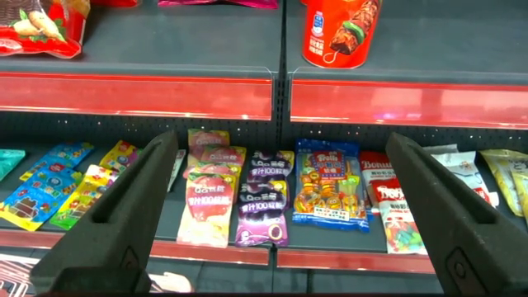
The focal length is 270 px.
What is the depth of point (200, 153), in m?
0.709
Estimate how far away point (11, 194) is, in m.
0.637
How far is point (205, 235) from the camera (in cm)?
56.4
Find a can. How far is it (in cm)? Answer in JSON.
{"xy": [341, 20], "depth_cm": 22.4}
